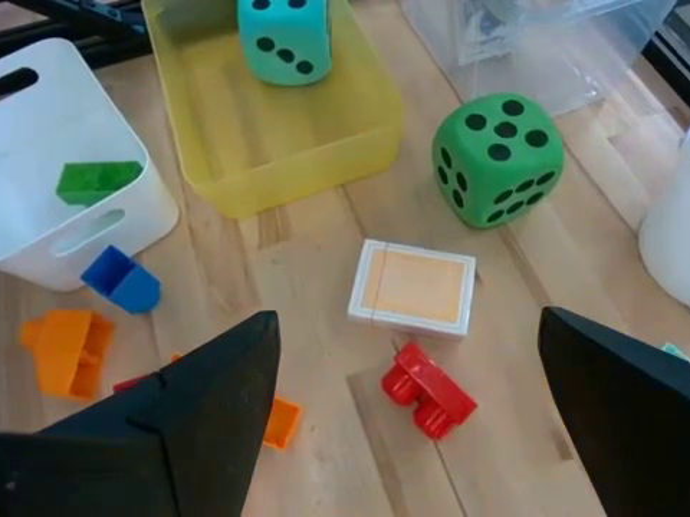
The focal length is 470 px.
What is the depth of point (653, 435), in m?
0.071
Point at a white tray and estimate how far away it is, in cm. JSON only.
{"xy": [5, 229], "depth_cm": 38.7}
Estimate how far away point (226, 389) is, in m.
0.075
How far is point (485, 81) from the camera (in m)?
0.398
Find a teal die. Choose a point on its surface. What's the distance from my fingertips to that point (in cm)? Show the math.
Where the fingertips would meet: at (421, 335), depth ≈ 10.9 cm
Teal die: at (283, 35), depth ≈ 42.2 cm
Forward = object depth - fingertip depth = 42.2 - 10.9 = 31.3 cm
Right of the fingertips ≈ -9.4 cm
Down from the fingertips ≈ -21.8 cm
Distance = sqrt(forward^2 + right^2 + down^2) = sqrt(31.3^2 + (-9.4)^2 + (-21.8)^2) = 39.3 cm
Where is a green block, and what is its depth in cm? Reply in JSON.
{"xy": [99, 178], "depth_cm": 38.8}
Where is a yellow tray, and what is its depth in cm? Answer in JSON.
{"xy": [278, 181], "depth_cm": 38.4}
